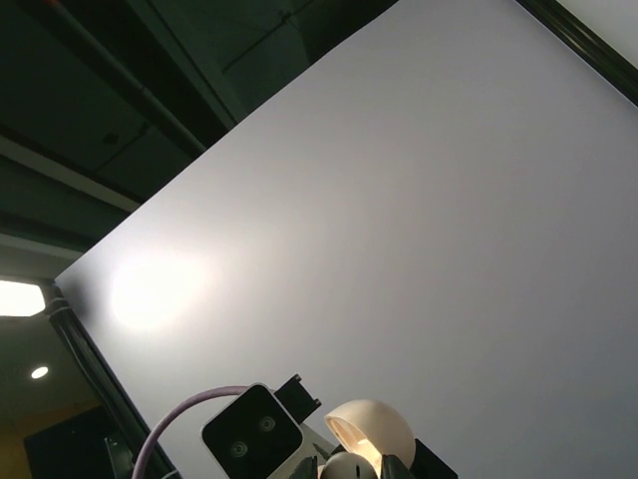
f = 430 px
Question: Along the viewing direction, how far away is the spot at (377, 390)?
(a) 0.378 m (b) 0.210 m (c) 1.228 m (d) 0.682 m
Answer: (d) 0.682 m

Question: Along the viewing direction, how far away is the spot at (41, 71)?
(a) 6.281 m (b) 2.255 m (c) 10.483 m (d) 3.763 m
Answer: (b) 2.255 m

Question: Along the viewing direction, how far away is the spot at (28, 112)?
(a) 1.186 m (b) 2.364 m (c) 4.710 m
Answer: (b) 2.364 m

Question: Along the viewing direction, how far away is the spot at (592, 247)?
(a) 3.142 m (b) 1.455 m (c) 0.674 m
Answer: (c) 0.674 m

Question: Along the viewing direction, how far away is the spot at (324, 70)?
(a) 0.456 m (b) 0.823 m
Answer: (b) 0.823 m

Question: Along the viewing direction, how far away is the spot at (524, 234)?
(a) 0.697 m (b) 1.134 m
Answer: (a) 0.697 m

Question: Quick check: how far is the spot at (377, 390) from the spot at (524, 234)?
(a) 0.214 m (b) 0.351 m (c) 0.577 m
Answer: (b) 0.351 m

Question: distance from camera to the spot at (255, 445)?
(a) 0.233 m (b) 0.430 m
Answer: (a) 0.233 m

